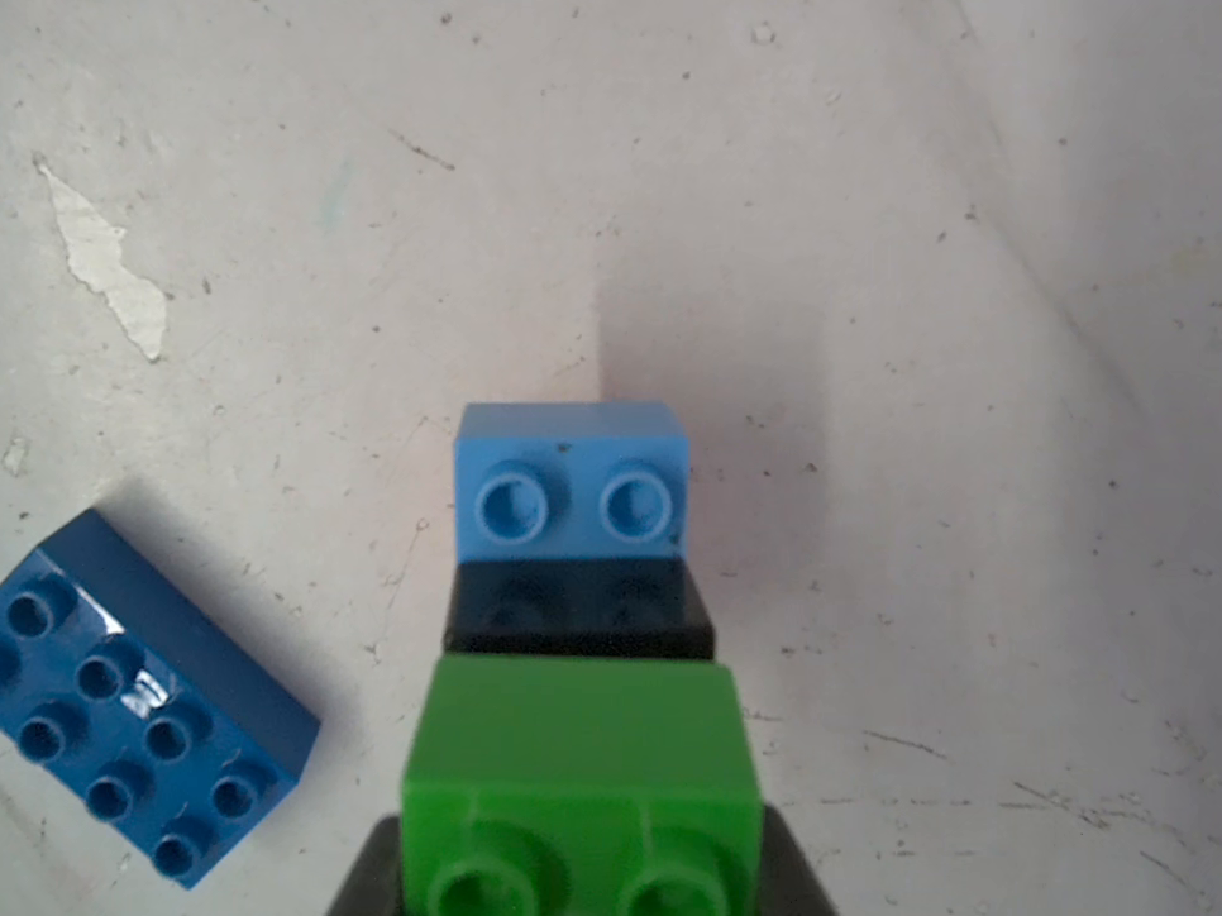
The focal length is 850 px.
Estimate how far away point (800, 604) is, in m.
0.181
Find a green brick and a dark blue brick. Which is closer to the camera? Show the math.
Green brick: at (577, 774), depth ≈ 7.2 cm
Dark blue brick: at (130, 700), depth ≈ 16.0 cm
Compare the depths: 7.2 < 16.0
Closer to the camera: green brick
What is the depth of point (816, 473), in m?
0.175
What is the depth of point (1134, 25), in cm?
16.2
